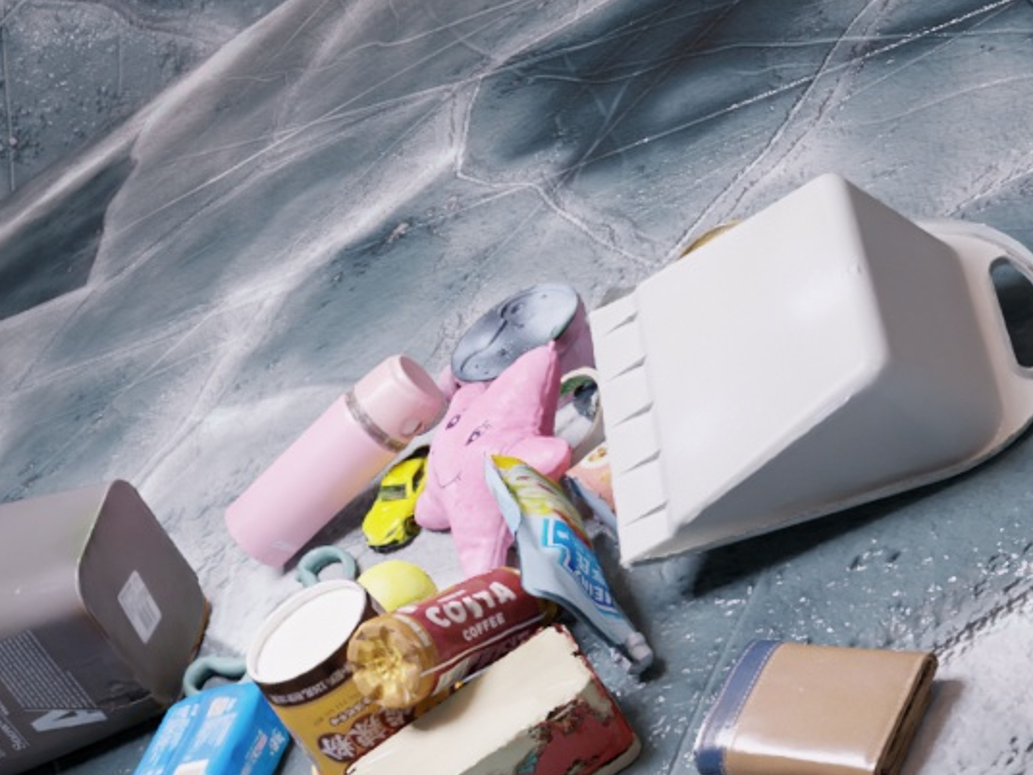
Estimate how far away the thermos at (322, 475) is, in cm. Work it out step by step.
Edges: (243, 551), (427, 373)
True size across the line of sight ~ 20.6 cm
Size in the image = sqrt((427 - 243)**2 + (551 - 373)**2) = 256 px
Focal length ~ 1770 px
Distance = focal length * true size / size in the image = 1770 * 20.6 / 256 = 142.4 cm
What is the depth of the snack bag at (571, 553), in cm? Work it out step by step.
Edges: (519, 459), (634, 674)
True size across the line of sight ~ 15.5 cm
Size in the image = sqrt((634 - 519)**2 + (674 - 459)**2) = 244 px
Distance = focal length * true size / size in the image = 1770 * 15.5 / 244 = 112.4 cm
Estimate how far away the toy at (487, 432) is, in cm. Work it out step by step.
Edges: (555, 342), (433, 530)
True size across the line of sight ~ 16.4 cm
Size in the image = sqrt((555 - 433)**2 + (530 - 342)**2) = 224 px
Distance = focal length * true size / size in the image = 1770 * 16.4 / 224 = 129.6 cm
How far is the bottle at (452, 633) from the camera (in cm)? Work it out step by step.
Edges: (359, 691), (522, 581)
True size across the line of sight ~ 12.4 cm
Size in the image = sqrt((522 - 359)**2 + (691 - 581)**2) = 197 px
Distance = focal length * true size / size in the image = 1770 * 12.4 / 197 = 111.4 cm
